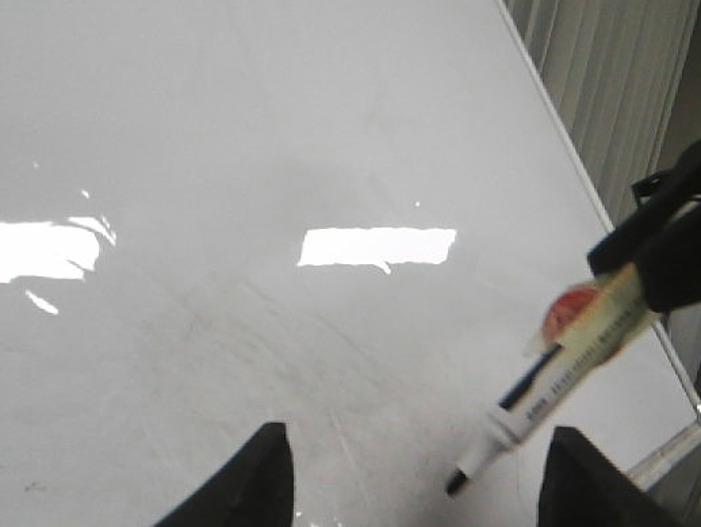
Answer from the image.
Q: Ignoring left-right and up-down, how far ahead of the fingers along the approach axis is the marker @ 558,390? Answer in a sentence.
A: The forward offset of the marker @ 558,390 from the gripper's fingertips along the gripper's axis is 8.6cm.
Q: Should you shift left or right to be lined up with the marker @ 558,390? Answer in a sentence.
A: Compared with the jaws, the marker @ 558,390 is off to the right.
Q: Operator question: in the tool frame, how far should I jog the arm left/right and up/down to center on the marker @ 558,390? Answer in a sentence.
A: The sideways and vertical offset from the gripper's axis to the marker @ 558,390 is 4.4cm to the right and 3.4cm down.
